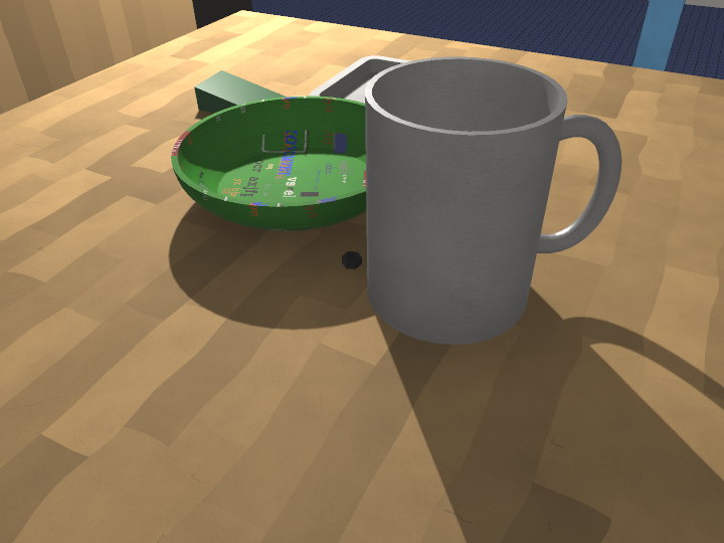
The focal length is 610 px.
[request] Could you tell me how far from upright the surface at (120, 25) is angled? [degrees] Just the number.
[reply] 0
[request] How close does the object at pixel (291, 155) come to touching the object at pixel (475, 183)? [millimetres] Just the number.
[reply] 15
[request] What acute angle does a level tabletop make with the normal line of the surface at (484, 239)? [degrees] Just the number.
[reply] 0
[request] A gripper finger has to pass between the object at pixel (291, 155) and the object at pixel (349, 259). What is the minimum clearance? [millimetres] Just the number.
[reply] 18
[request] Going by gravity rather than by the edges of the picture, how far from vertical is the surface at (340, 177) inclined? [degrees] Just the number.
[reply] 90
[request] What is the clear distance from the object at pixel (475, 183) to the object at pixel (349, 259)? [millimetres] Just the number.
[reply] 8
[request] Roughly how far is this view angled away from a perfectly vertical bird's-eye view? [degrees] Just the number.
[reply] 52
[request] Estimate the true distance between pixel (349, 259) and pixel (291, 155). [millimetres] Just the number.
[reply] 120
